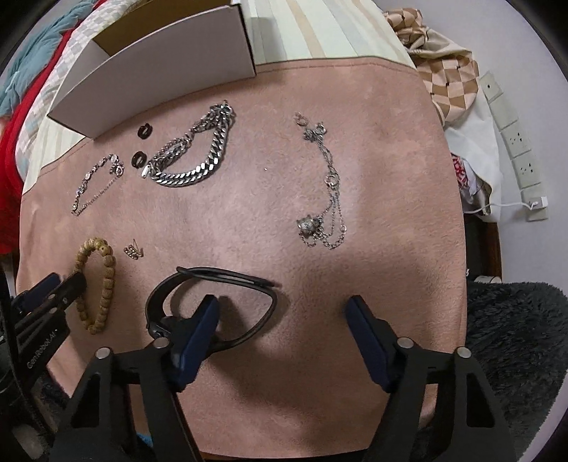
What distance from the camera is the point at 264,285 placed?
4.64 inches

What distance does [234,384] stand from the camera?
0.395 feet

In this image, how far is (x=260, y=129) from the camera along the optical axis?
12.8cm

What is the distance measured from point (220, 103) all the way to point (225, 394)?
20.4 centimetres

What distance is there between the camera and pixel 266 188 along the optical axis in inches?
4.96

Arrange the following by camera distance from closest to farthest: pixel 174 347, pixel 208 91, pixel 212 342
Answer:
1. pixel 174 347
2. pixel 212 342
3. pixel 208 91

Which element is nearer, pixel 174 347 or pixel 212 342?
pixel 174 347

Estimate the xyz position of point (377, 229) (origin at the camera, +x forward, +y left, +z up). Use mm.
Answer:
(121, -56, 7)

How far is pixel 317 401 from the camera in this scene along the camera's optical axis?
4.59 inches

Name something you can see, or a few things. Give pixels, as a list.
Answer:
- black band [156, 304]
- fine pendant chain [307, 225]

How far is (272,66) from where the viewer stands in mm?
131

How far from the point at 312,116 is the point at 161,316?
15.8 cm

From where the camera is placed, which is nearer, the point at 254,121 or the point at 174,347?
the point at 174,347

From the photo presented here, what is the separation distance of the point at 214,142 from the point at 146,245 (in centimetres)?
8.3

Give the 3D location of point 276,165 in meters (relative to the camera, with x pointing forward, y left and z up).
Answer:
(0.126, 0.004, 0.046)

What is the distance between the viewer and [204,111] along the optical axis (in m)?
0.132

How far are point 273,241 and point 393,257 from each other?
0.072 metres

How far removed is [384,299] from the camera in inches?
4.65
